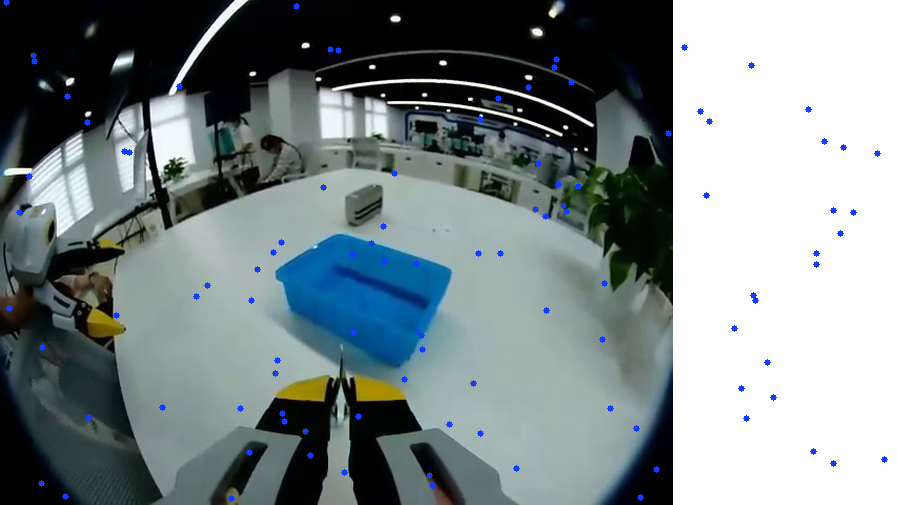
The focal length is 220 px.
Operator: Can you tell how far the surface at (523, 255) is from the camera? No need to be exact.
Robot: 354 mm or so.
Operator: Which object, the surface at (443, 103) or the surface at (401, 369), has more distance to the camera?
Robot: That would be the surface at (443, 103).
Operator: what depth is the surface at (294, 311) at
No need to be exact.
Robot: 263 mm, roughly.
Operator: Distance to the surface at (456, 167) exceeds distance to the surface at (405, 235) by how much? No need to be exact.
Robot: The surface at (456, 167) sits 1708 mm further back.
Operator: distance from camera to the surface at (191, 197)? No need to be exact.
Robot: Approximately 2245 mm.
